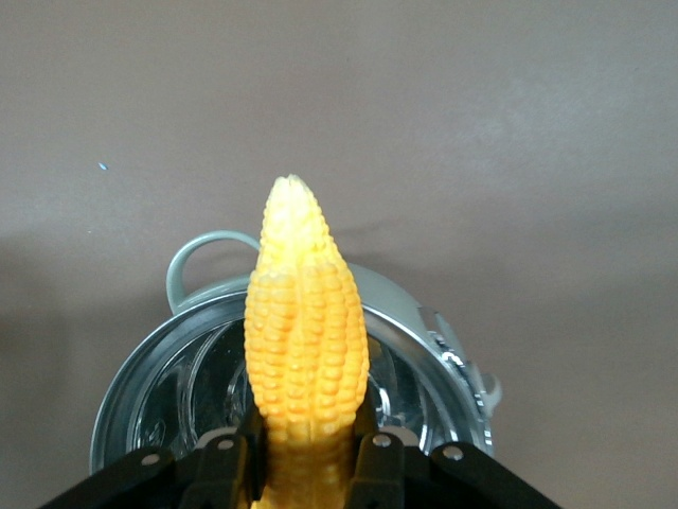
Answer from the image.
- less depth (point (x=174, y=281) vs point (x=180, y=167)): Point (x=174, y=281).
- farther-by point (x=56, y=100) vs point (x=344, y=437): 22.8 centimeters.
- real distance point (x=29, y=378) to point (x=443, y=88): 45.9 centimeters.
- true distance point (x=56, y=100) to point (x=404, y=257): 33.3 centimeters.
- line length point (x=180, y=167) to point (x=174, y=281): 14.9 centimeters.
- estimated depth of point (x=29, y=378): 38.5 centimeters.
